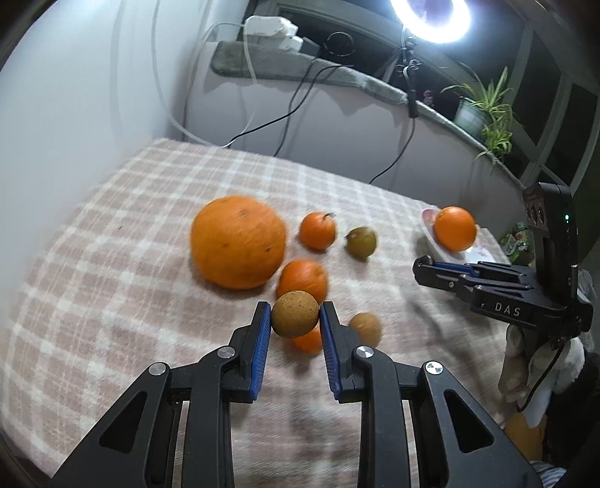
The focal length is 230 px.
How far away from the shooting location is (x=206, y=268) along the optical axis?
0.15 m

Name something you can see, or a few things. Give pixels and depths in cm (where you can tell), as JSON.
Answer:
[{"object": "potted plant", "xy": [484, 113]}, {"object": "small brown round fruit", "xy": [294, 314], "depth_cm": 11.1}, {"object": "stemmed tangerine", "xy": [317, 231], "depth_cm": 21.4}, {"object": "mid-size tangerine", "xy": [302, 280], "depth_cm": 15.5}, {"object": "green plum", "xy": [360, 242], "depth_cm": 22.3}]

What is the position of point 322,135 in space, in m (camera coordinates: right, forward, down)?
(0.063, 0.481, -0.262)

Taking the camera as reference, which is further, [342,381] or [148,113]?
[148,113]

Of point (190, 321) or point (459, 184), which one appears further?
point (459, 184)

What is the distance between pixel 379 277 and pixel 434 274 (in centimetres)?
6.2

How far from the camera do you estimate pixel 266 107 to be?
433 mm

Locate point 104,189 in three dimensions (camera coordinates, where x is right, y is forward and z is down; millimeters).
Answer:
(-233, 202, -74)

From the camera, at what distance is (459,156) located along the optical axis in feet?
1.59

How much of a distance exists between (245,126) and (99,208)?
38.0 cm

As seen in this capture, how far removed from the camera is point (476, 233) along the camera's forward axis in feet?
0.91

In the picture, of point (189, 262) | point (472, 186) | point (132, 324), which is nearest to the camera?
point (132, 324)

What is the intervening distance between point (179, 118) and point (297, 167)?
318 mm

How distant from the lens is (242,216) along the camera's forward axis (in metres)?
0.15

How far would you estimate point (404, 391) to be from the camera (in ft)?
0.21

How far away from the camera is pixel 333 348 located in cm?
8.3

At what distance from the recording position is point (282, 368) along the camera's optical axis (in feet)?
0.44

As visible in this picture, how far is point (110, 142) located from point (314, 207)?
29.4 cm
